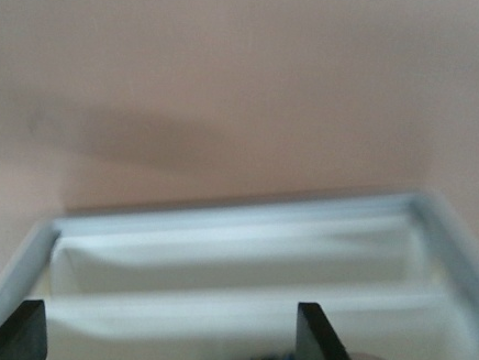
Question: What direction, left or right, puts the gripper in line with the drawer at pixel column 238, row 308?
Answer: right

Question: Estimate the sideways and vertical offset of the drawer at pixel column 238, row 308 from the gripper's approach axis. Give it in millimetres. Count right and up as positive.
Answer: (34, -27)

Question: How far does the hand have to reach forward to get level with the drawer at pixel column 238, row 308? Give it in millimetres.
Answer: 77

